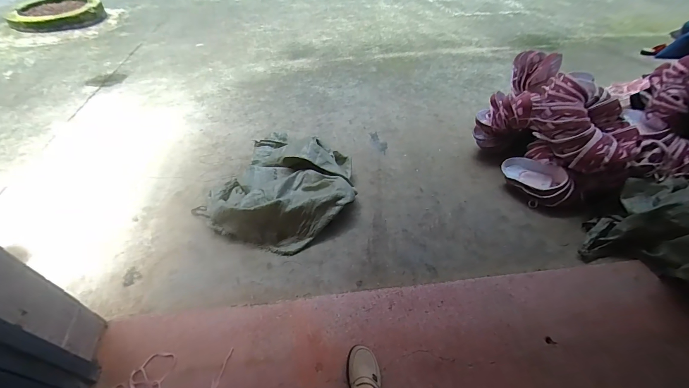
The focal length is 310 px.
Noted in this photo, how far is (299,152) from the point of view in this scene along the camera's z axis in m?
1.425

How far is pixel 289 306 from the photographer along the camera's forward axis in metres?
1.012

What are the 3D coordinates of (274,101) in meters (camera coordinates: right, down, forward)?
(-0.516, -0.684, 2.313)

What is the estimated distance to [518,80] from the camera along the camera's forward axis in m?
2.343

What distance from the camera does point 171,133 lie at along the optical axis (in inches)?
75.08

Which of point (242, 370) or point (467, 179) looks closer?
point (242, 370)

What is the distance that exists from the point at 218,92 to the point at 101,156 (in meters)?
1.026

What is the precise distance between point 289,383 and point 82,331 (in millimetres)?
587

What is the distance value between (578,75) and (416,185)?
1.682 m

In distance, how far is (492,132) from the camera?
1.806 m

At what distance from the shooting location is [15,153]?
1896 mm

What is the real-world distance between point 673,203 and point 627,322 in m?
0.811

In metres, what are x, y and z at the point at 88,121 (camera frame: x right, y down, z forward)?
(-1.758, -0.499, 2.147)

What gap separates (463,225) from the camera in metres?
1.363

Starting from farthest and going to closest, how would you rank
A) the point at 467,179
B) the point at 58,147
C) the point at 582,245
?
1. the point at 58,147
2. the point at 467,179
3. the point at 582,245

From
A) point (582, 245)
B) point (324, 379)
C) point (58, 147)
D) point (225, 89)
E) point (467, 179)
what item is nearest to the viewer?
point (324, 379)

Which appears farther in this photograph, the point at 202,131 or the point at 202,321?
the point at 202,131

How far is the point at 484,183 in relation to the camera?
1.588 meters

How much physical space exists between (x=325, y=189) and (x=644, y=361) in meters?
1.171

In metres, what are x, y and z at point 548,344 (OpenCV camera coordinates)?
(0.645, 0.477, 0.988)

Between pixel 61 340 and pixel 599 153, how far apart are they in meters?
2.168

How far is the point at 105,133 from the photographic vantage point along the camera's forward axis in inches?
77.23

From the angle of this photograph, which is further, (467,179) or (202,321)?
(467,179)
